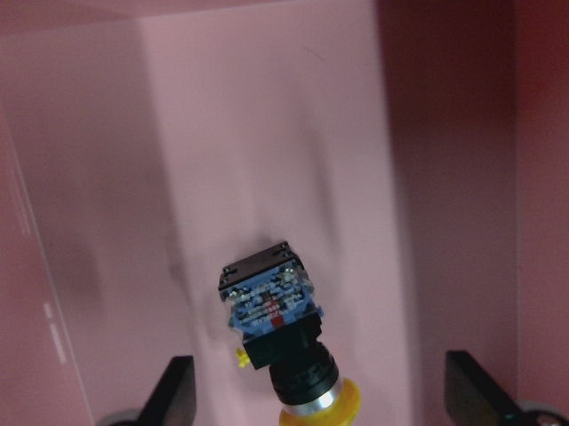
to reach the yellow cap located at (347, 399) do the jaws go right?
Yes

